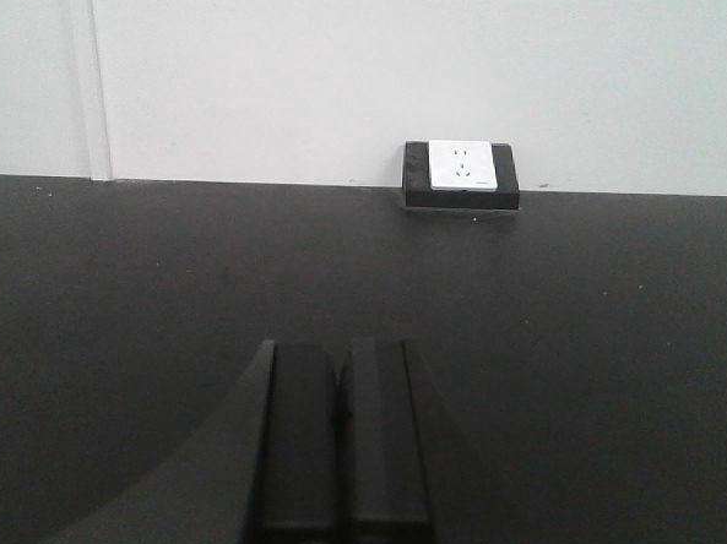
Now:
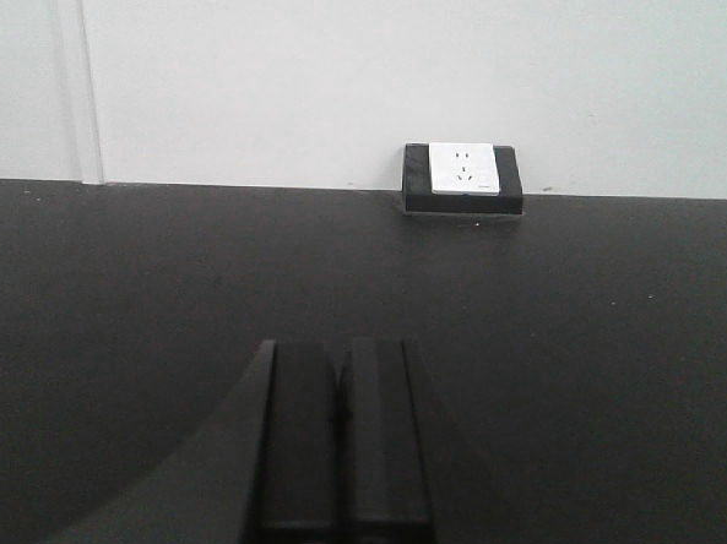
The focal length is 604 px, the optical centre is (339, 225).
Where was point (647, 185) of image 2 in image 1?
[641, 182]
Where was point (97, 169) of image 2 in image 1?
[106, 166]
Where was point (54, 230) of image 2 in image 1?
[65, 225]
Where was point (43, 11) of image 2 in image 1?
[53, 13]
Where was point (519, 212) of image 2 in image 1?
[515, 208]
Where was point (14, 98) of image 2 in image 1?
[24, 97]
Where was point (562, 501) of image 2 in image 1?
[551, 474]
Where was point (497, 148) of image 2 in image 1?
[494, 146]
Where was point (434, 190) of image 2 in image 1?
[433, 186]
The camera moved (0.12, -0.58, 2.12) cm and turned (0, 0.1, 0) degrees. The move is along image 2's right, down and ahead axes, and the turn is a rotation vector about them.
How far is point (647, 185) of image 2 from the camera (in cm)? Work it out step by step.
Match in image 1: (641, 182)
Lens distortion: small
With the camera's turn undone = (641, 182) rotated by (0, -0.1, 0) degrees = (640, 182)
Parallax in x = 640 − 647 = -7 px, too small to triangulate
Depth by eye ≈ 82.1 cm
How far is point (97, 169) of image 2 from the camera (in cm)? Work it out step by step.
Match in image 1: (106, 166)
Lens distortion: small
With the camera's turn undone = (106, 166) rotated by (0, -0.1, 0) degrees = (105, 166)
Parallax in x = 105 − 97 = 8 px, too small to triangulate
Depth by eye ≈ 82.2 cm
